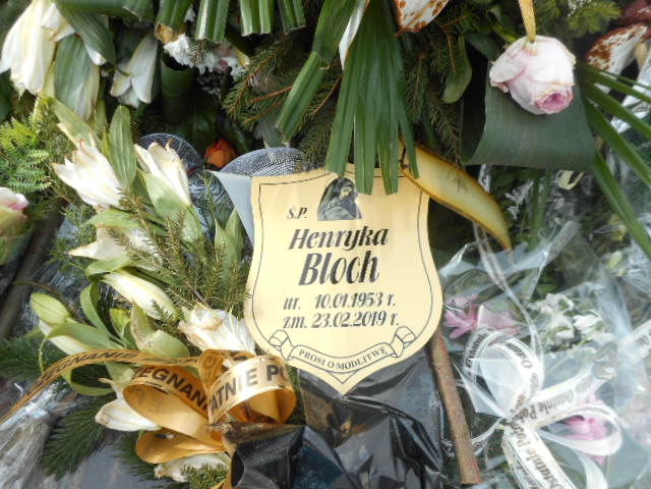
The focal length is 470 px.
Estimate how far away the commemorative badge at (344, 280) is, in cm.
50.0
